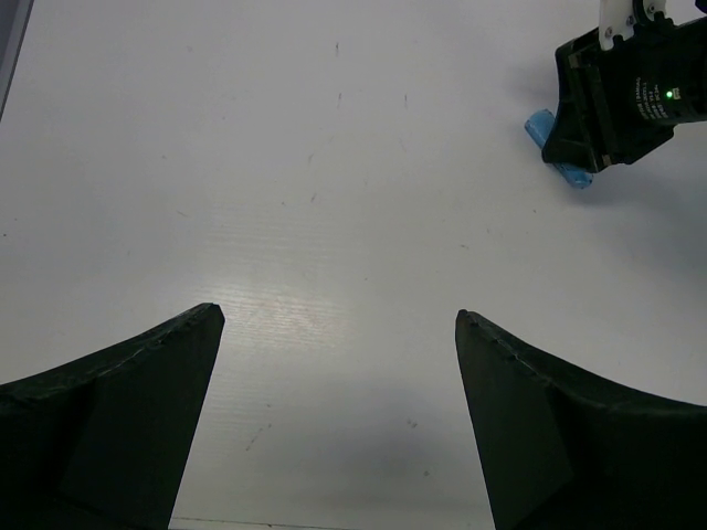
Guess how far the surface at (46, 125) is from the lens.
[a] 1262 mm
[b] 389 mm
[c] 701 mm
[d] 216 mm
b
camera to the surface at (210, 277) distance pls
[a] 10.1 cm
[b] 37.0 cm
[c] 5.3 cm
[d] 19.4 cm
b
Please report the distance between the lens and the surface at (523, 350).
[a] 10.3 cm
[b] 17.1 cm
a
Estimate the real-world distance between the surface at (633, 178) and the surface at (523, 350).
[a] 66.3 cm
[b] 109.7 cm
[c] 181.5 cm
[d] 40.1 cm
d
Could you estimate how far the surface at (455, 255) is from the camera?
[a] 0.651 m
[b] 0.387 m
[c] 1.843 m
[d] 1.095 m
b
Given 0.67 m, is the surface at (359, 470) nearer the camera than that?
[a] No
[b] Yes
b
